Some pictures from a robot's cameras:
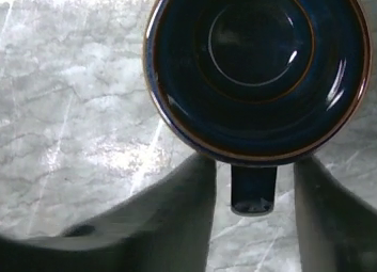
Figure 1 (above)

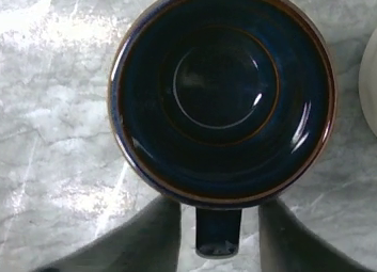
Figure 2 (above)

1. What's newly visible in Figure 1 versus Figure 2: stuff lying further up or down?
down
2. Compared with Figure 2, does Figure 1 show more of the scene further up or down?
down
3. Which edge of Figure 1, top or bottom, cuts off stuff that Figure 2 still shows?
top
